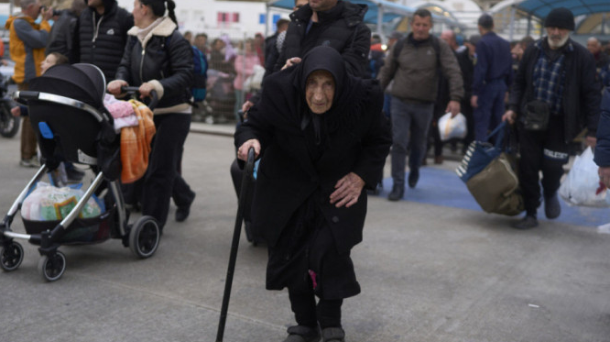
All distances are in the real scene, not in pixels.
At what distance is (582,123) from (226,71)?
9.67m

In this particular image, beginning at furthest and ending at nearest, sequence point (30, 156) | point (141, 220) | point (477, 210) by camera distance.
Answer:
point (30, 156), point (477, 210), point (141, 220)

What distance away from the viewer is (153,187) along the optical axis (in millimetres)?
5533

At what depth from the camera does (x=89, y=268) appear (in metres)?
4.86

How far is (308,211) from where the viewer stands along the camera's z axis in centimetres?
340

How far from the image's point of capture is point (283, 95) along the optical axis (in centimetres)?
320

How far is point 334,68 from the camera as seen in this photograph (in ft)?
10.0

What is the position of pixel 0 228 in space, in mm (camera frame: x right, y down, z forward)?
(-2004, 380, 4595)

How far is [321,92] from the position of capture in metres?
3.09

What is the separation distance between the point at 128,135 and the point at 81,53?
1549 mm

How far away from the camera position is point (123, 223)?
5018mm

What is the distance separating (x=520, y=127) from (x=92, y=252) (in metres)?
3.93

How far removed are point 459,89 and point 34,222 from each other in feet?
15.5

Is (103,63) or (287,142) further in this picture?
(103,63)

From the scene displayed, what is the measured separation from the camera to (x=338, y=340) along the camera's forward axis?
3473 millimetres

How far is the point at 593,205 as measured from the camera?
621 centimetres

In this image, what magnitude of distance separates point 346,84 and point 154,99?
232 centimetres

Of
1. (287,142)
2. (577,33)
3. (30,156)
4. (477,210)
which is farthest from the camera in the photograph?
(577,33)

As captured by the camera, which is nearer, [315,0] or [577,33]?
[315,0]

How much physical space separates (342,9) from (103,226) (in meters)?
2.20

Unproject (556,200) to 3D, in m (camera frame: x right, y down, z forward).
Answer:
(2.44, 0.28, 6.74)

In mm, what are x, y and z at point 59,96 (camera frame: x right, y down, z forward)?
(-1528, -461, 4333)

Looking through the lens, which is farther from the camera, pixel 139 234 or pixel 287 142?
pixel 139 234
